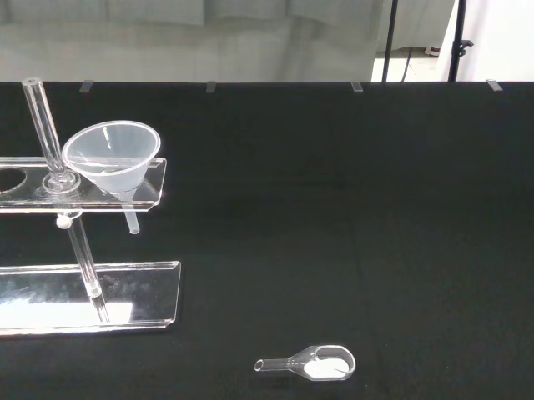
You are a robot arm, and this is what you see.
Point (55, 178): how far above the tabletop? 0.187 meters.
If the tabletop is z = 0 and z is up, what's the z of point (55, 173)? 0.190 meters.
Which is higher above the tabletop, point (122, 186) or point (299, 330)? Point (122, 186).
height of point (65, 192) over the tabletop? 0.180 meters.
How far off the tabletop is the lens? 0.494 meters.
